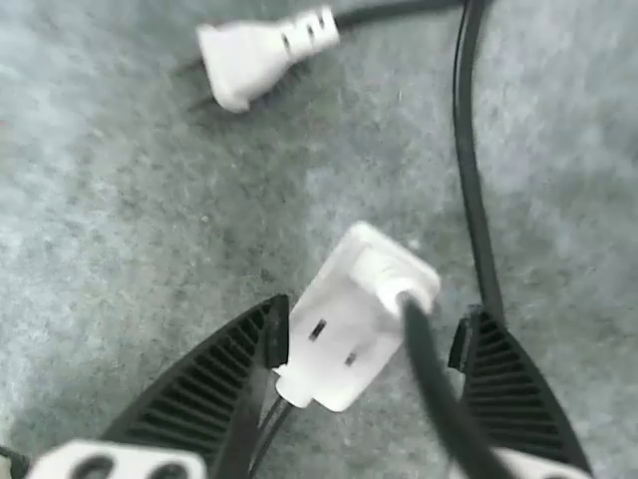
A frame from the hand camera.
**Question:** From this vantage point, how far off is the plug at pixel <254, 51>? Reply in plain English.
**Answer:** The plug at pixel <254, 51> sits 12.5cm from the camera.

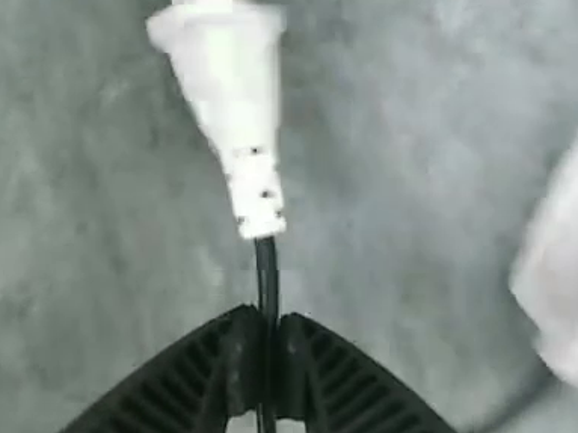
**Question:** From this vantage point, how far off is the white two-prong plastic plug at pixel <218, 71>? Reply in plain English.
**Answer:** The white two-prong plastic plug at pixel <218, 71> sits 11.0cm from the camera.

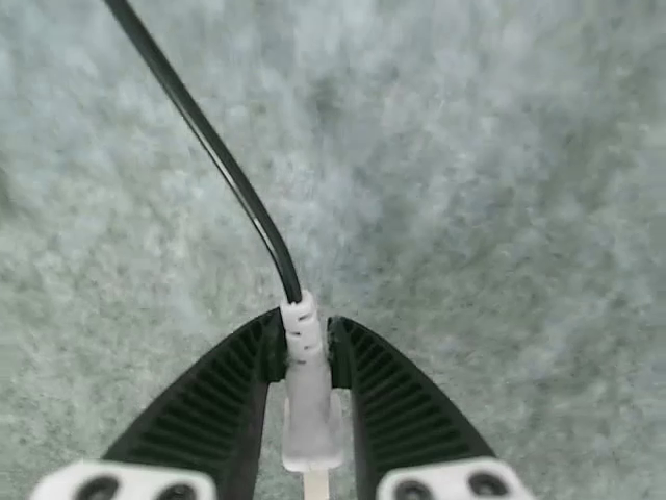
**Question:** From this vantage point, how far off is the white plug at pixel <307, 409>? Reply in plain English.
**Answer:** The white plug at pixel <307, 409> sits 11.9cm from the camera.

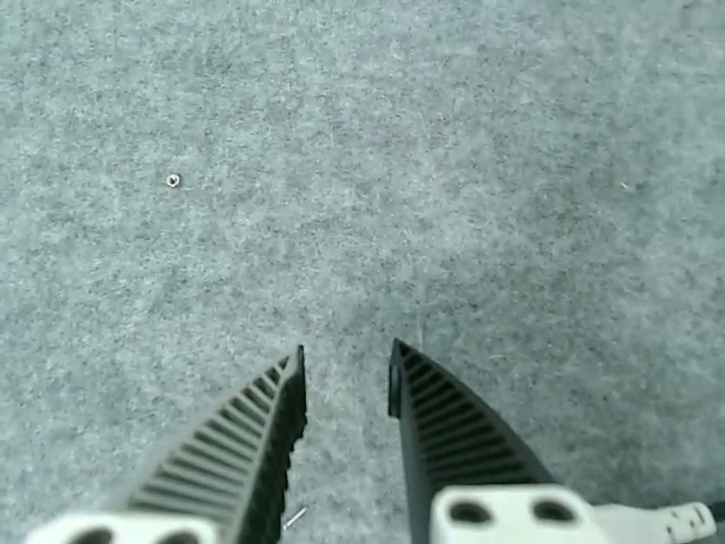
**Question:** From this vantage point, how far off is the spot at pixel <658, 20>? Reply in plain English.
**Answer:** The spot at pixel <658, 20> sits 17.6cm from the camera.

